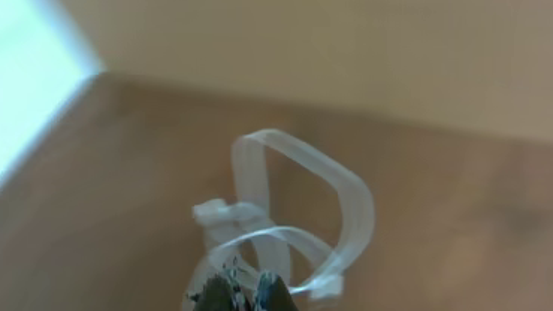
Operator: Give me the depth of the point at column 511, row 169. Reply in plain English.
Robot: From the lens, the point at column 511, row 169 is about 42.6 cm away.
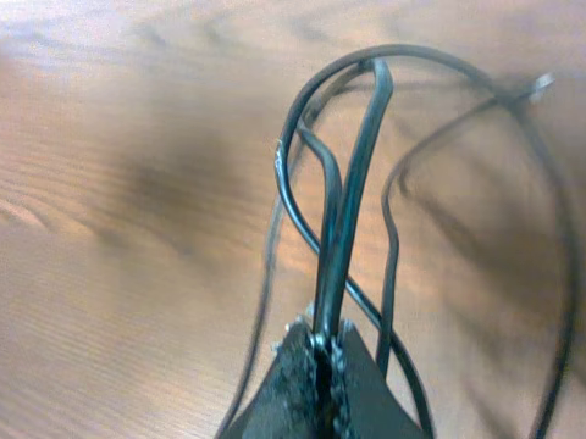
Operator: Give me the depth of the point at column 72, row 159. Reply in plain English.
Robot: From the lens, the point at column 72, row 159 is about 41.7 cm away.
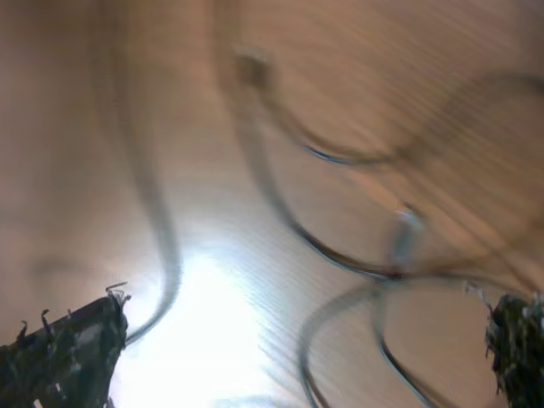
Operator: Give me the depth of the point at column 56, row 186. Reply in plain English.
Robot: From the lens, the point at column 56, row 186 is about 34.6 cm away.
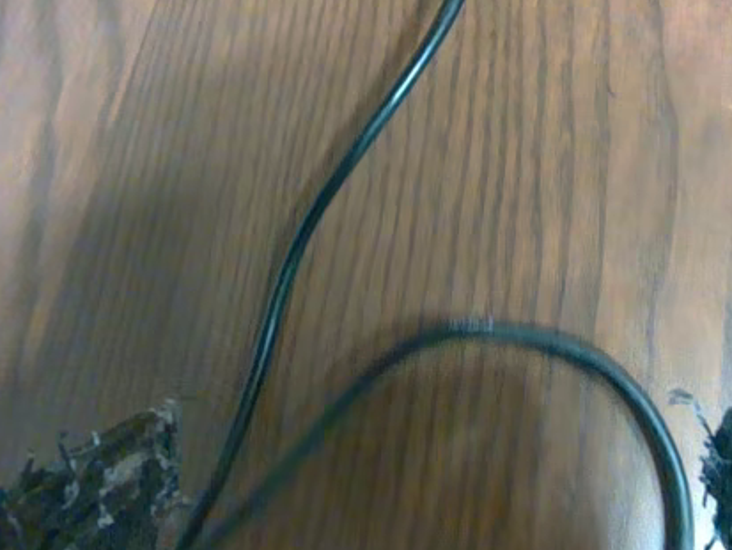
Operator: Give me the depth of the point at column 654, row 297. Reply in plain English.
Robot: From the lens, the point at column 654, row 297 is about 13.7 cm away.
